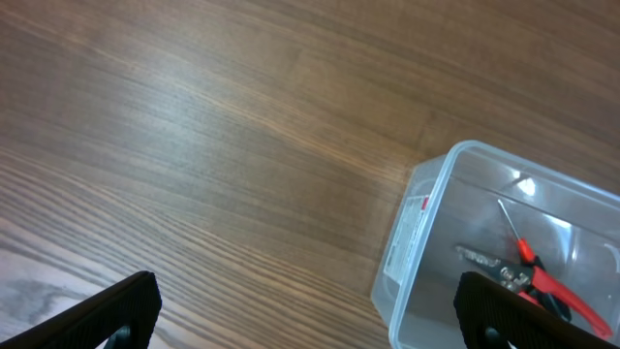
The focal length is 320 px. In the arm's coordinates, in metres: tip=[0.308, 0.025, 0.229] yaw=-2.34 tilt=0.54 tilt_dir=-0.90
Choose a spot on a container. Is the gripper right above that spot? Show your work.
Container: at (565, 212)
Where the gripper would land: (290, 224)
Gap right in the picture ≈ 0.317 m
Gap up in the picture ≈ 0.015 m
Picture right, in the arm's axes = (cos(yaw), sin(yaw)) = (cos(-2.34), sin(-2.34)) = (-0.696, -0.718)
Picture up, in the arm's axes = (-sin(yaw), cos(yaw)) = (0.718, -0.696)
Move = gap right * picture right + gap up * picture up = 0.317 * (-0.696, -0.718) + 0.015 * (0.718, -0.696) = (-0.210, -0.238) m
Target = tip + move = (0.308, 0.025) + (-0.210, -0.238) = (0.098, -0.213) m
Distance to move = sqrt((-0.210)^2 + (-0.238)^2) = 0.317 m
Lined up (within 0.02 m)? 0.317 >= 0.02, so no
